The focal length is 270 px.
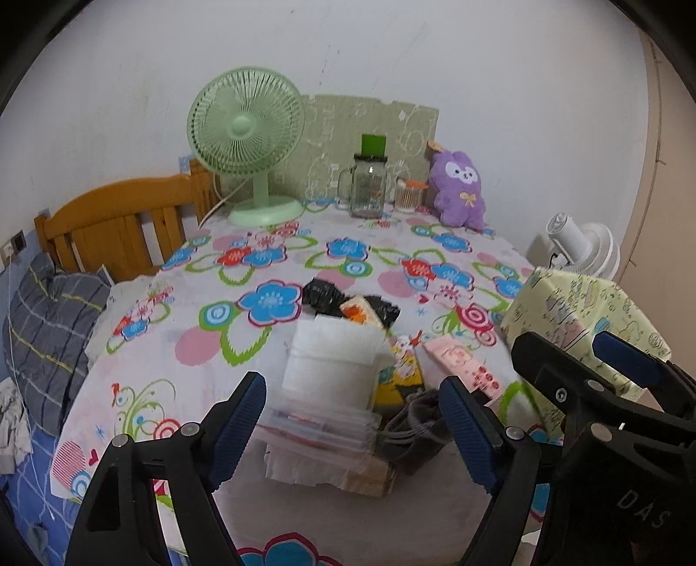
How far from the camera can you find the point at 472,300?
1.131ft

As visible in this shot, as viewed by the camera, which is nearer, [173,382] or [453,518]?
[453,518]

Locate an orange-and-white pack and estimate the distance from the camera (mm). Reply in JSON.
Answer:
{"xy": [359, 311], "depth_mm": 241}

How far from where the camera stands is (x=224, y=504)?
0.14m

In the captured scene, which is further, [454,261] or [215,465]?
[454,261]

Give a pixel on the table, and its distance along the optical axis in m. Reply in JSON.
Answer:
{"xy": [226, 348], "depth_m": 0.252}

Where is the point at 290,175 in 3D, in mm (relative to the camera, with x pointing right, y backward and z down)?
(-153, -614, -327)

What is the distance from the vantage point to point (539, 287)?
218 millimetres

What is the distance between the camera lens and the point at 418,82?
0.48 m

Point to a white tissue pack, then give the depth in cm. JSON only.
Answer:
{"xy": [333, 362], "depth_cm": 19.6}

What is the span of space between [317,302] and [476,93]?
0.70 metres

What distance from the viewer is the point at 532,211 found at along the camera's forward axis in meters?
0.70

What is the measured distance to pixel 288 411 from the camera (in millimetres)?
190

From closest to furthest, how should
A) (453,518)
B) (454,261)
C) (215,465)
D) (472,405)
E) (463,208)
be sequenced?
(215,465) → (472,405) → (453,518) → (454,261) → (463,208)

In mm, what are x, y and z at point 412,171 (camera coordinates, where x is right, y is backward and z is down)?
(160, -630, -349)

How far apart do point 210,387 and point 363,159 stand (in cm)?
48.2

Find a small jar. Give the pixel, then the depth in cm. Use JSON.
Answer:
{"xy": [409, 196], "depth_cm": 59.3}

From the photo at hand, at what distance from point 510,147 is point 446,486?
825 mm

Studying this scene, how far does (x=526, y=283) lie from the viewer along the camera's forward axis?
0.24 m

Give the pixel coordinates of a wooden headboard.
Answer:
(117,222)

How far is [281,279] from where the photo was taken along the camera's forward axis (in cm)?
35.7

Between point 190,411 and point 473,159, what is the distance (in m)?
0.81

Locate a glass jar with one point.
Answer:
(368, 187)
